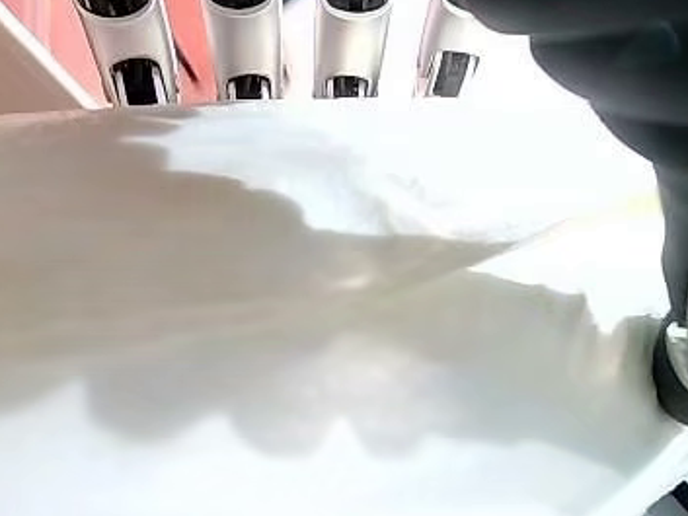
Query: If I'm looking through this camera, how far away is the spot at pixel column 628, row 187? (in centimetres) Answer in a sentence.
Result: The estimated depth of the spot at pixel column 628, row 187 from the camera is 13.5 cm.
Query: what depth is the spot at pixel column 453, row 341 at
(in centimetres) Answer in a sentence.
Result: The spot at pixel column 453, row 341 has a depth from the camera of 11.0 cm.
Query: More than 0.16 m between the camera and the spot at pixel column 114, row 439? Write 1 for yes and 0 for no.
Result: 0
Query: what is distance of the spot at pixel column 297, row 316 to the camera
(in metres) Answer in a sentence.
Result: The depth of the spot at pixel column 297, row 316 is 0.107 m.
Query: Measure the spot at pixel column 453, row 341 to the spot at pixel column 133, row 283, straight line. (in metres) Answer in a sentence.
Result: Measured point to point, the spot at pixel column 453, row 341 and the spot at pixel column 133, row 283 are 0.057 m apart.
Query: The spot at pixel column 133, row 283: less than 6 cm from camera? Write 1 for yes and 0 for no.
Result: 0
